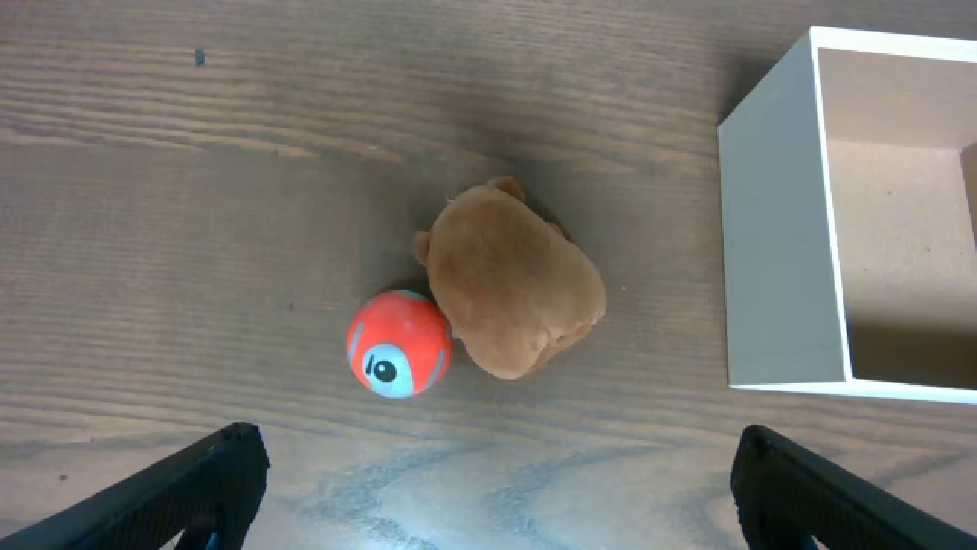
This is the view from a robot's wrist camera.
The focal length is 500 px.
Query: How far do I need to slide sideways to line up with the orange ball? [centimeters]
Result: Left: 4.8 cm.
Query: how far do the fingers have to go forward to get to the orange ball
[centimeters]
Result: 14.5 cm.
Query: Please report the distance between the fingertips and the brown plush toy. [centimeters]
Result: 14.4 cm.
